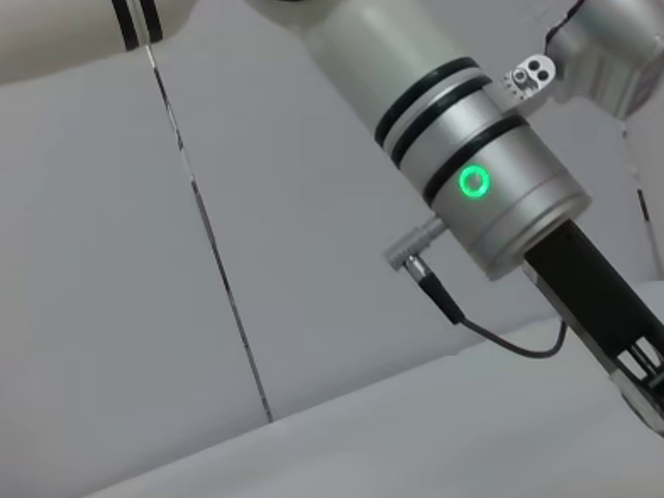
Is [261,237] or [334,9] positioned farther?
[261,237]

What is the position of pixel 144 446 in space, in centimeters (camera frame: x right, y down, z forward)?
(-16.5, 17.4, 91.8)

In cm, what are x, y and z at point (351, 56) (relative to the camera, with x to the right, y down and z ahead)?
(0.9, -8.9, 47.3)

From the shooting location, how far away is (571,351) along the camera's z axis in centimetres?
88.2

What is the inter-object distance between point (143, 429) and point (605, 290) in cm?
57.2

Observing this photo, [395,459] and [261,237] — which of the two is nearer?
[395,459]

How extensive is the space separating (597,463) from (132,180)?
17.72 inches

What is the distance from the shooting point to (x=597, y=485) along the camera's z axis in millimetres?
628

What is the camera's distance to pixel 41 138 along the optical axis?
853mm

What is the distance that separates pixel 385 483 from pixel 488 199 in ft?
1.129

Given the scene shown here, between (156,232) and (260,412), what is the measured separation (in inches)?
7.54

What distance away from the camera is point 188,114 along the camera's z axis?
34.72 inches

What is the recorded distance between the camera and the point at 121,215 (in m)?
0.882

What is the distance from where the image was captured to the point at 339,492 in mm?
737

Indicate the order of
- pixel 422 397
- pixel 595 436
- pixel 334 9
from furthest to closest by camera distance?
pixel 422 397, pixel 595 436, pixel 334 9

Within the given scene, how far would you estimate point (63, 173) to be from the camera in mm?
864

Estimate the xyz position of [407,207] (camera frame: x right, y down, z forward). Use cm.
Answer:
(7.0, -3.8, 94.5)

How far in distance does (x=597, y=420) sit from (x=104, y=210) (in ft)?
1.438

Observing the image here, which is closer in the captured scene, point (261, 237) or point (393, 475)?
point (393, 475)

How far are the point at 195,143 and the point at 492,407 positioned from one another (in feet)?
1.101

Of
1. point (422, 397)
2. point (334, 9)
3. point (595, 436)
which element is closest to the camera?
point (334, 9)

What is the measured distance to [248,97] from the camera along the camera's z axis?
89.1cm

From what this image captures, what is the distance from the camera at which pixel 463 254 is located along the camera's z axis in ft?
3.175
